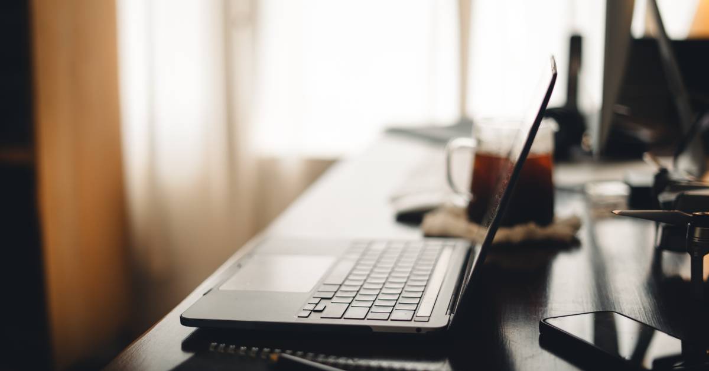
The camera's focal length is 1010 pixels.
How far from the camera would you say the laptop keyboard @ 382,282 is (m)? The laptop keyboard @ 382,282 sits about 0.883 m away.
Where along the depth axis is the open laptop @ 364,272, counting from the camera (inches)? Approximately 36.3 in.
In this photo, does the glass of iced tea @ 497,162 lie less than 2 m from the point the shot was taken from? yes
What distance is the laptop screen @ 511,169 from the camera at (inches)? That's 34.6 in.
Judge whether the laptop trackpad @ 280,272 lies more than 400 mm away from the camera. yes
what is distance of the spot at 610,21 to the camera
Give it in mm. I'd say 1122 mm.
